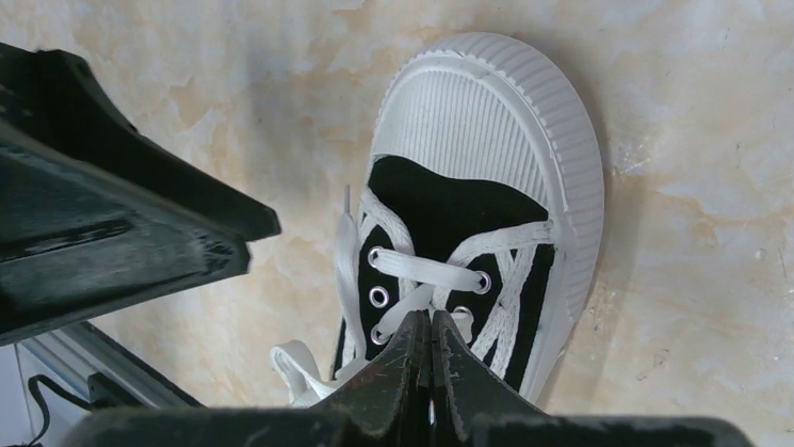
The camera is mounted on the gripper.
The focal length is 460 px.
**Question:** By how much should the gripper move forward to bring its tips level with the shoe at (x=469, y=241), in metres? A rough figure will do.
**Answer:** Still 0.03 meters.

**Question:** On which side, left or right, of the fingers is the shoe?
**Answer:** I'm going with right.

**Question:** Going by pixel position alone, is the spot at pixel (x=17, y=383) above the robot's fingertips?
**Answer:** No.

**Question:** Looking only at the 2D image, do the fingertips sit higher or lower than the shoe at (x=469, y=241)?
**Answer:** The fingertips are lower in the 2D image.

